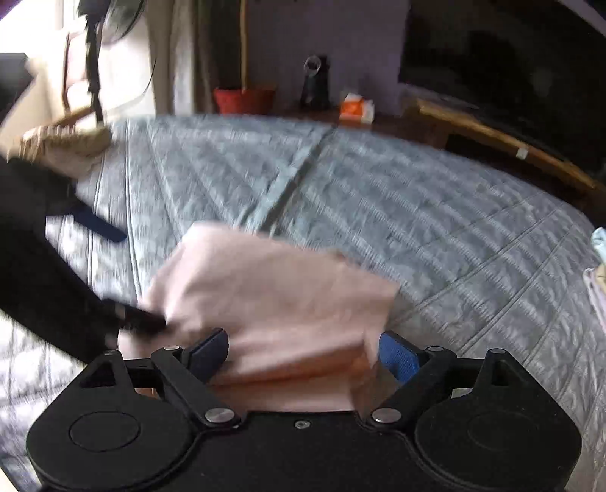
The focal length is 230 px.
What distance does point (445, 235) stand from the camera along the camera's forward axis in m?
0.270

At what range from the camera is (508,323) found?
183 millimetres

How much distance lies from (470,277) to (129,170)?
475 mm

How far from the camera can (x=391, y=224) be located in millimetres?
279

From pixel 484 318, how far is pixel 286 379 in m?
0.176

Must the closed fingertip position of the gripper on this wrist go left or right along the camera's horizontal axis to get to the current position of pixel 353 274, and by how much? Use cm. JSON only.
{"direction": "right", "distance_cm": 3.1}

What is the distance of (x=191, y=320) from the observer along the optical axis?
0.510 ft

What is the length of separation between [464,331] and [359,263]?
0.370 feet

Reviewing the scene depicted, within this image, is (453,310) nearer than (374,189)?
Yes

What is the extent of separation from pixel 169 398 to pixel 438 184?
0.414 metres

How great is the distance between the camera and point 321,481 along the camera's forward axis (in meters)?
0.038

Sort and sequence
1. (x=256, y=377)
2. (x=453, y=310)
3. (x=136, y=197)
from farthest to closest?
(x=136, y=197)
(x=453, y=310)
(x=256, y=377)

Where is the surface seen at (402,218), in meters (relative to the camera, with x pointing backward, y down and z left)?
(-0.288, -0.047, -0.111)

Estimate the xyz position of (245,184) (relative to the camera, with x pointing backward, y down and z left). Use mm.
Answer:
(-317, -94, 77)

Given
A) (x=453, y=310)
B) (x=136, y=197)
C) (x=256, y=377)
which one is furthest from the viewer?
(x=136, y=197)

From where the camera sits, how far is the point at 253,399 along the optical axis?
133mm

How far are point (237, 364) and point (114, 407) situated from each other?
3.68 inches

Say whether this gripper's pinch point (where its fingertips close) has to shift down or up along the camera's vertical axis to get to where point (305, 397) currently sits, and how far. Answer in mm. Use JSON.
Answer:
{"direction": "down", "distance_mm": 44}

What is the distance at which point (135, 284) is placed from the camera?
190 mm

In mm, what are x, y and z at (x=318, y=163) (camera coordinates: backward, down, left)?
(-372, -142, -18)

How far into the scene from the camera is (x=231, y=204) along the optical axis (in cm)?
28.6

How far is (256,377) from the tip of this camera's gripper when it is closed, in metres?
0.044

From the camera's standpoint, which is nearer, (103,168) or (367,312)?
(367,312)

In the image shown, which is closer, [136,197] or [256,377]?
[256,377]

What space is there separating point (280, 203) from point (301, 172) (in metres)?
0.081

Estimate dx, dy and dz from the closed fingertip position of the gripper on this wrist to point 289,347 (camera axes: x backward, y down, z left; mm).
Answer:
(-16, 15, 11)

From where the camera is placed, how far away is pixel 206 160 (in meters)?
0.355
